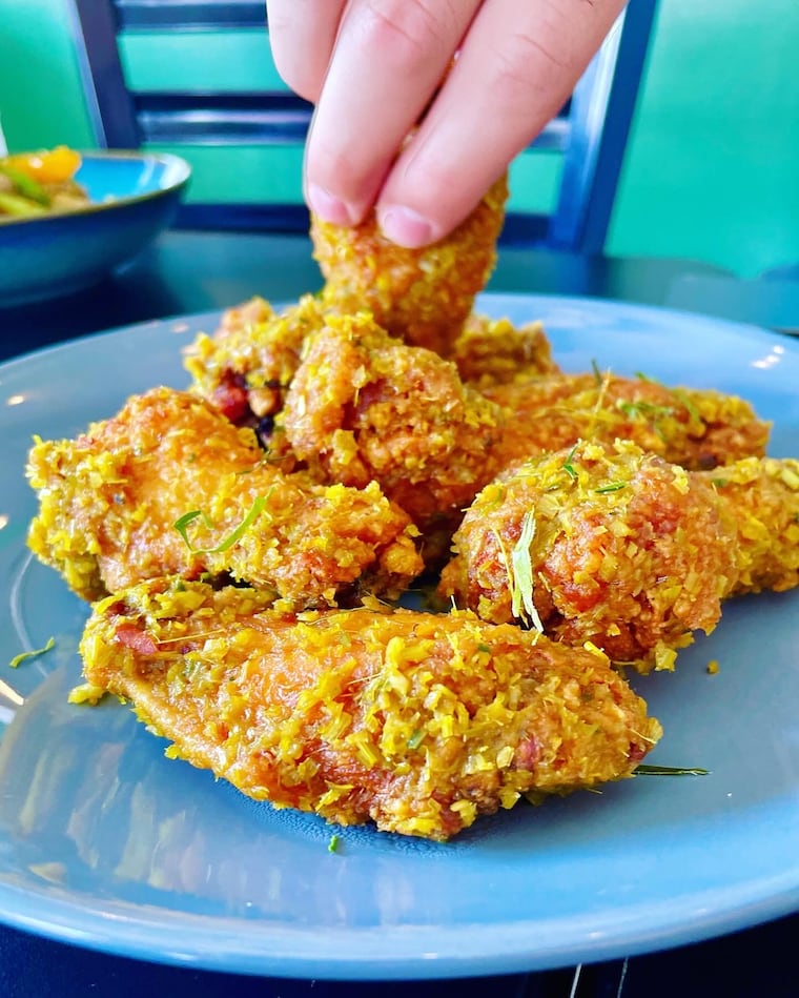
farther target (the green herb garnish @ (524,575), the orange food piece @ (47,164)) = orange food piece
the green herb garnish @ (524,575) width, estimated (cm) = 0.4
